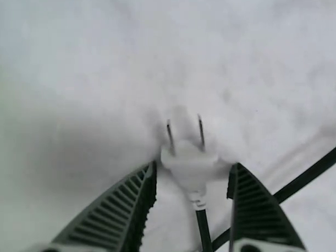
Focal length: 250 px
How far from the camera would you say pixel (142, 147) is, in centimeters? approx. 12.1 centimeters
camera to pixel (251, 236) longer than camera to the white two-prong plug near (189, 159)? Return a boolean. false
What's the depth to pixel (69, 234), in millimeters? approx. 84 millimeters
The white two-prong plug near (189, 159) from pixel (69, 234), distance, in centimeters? approx. 6.0 centimeters
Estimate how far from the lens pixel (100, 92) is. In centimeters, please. approx. 10.8 centimeters
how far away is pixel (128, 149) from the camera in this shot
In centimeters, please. approx. 12.2 centimeters
